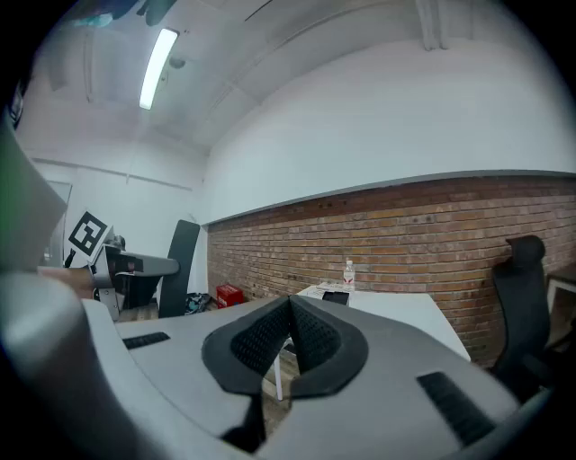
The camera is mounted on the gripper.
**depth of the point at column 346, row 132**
81.8 centimetres

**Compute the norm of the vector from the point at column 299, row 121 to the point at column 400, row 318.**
161.9 centimetres

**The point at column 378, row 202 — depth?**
80.5 centimetres

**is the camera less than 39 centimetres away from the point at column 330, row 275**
nope

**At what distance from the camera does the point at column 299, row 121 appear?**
110.0 centimetres

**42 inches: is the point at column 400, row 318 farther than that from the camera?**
nope

